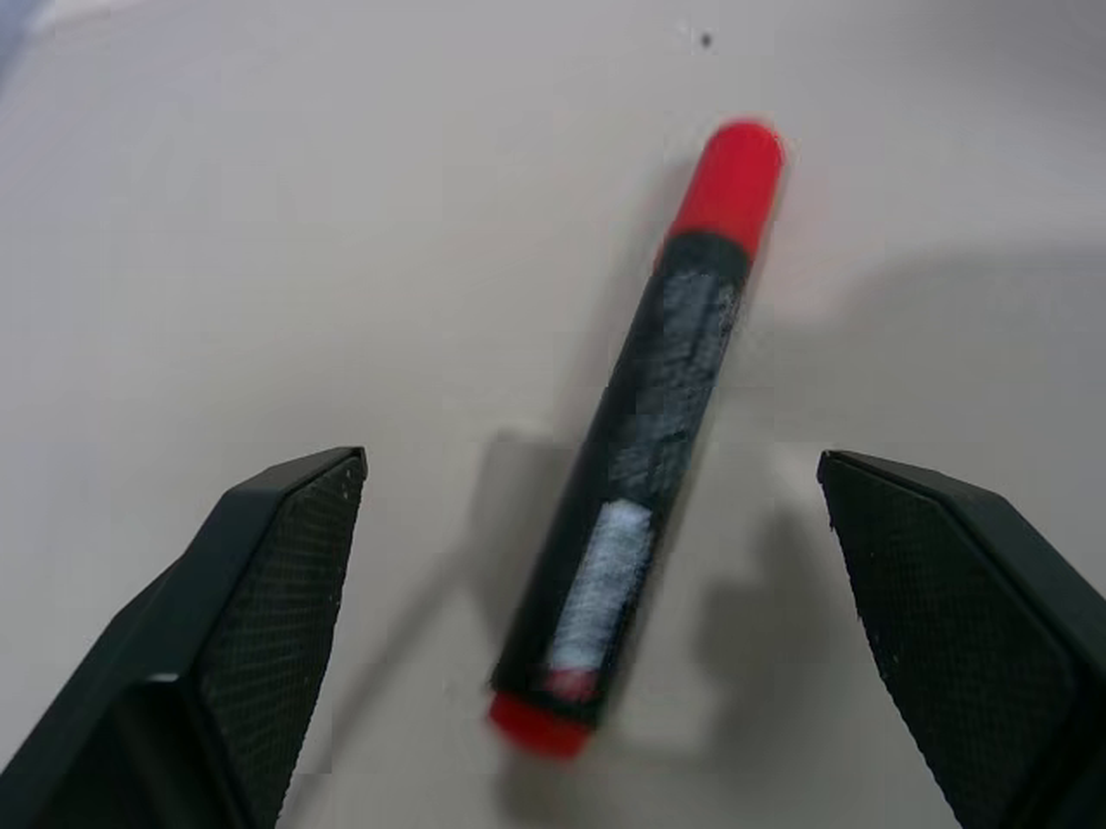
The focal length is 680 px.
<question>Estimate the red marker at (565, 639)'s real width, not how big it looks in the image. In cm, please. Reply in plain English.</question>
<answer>A grasp on the red marker at (565, 639) requires a jaw opening of about 1.6 cm.</answer>
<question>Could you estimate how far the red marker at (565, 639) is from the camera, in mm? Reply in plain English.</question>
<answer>The red marker at (565, 639) sits 97 mm from the camera.</answer>
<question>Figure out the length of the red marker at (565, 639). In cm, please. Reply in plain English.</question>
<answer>Judging from the image, the red marker at (565, 639) is about 11.6 cm long.</answer>
